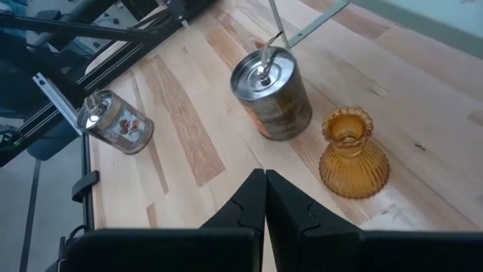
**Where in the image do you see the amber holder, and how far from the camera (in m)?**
[352, 154], 0.209 m

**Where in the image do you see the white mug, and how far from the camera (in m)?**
Not in the image

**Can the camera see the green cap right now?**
No

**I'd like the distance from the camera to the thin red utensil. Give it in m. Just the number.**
No thin red utensil visible

